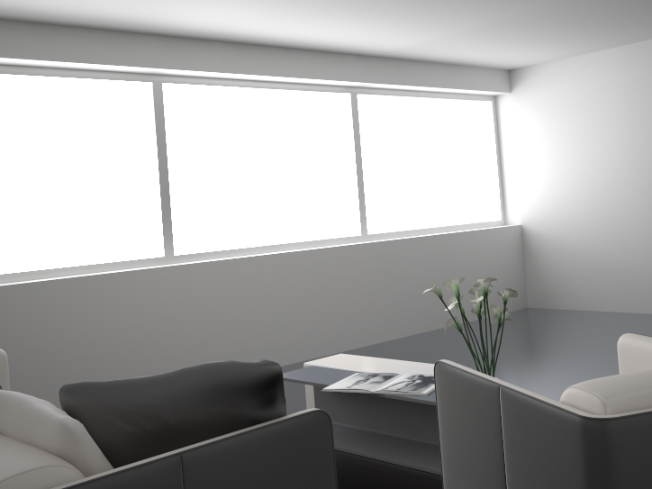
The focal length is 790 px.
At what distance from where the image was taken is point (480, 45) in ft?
22.1

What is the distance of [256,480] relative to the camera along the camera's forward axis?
6.43 ft

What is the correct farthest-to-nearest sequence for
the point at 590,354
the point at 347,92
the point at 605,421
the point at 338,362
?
the point at 347,92, the point at 590,354, the point at 338,362, the point at 605,421

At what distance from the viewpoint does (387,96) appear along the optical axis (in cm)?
740

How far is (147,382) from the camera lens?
200 cm

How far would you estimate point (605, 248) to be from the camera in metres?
7.54

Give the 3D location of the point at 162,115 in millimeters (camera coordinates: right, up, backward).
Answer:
(-1199, 948, -5814)

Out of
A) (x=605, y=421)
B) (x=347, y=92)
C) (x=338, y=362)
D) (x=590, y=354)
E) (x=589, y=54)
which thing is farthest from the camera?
(x=589, y=54)

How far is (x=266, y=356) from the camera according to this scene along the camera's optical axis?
6.14m

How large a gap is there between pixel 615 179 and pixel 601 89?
0.87 metres

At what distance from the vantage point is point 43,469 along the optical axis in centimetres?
168

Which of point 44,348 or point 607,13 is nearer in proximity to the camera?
point 44,348

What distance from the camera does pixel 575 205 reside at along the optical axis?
7.75 meters

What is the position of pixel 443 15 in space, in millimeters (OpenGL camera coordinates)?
(840, 1635, -5547)

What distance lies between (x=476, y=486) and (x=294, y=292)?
3.99 metres

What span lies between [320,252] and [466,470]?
4.11 meters

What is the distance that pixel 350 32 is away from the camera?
232 inches

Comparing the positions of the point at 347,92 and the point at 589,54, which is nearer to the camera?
the point at 347,92

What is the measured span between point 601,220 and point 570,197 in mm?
393

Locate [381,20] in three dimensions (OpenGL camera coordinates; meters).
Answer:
(0.40, 1.60, -5.56)

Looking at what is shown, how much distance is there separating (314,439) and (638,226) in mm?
5982

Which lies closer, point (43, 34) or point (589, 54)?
point (43, 34)

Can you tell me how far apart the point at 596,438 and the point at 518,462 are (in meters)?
0.37
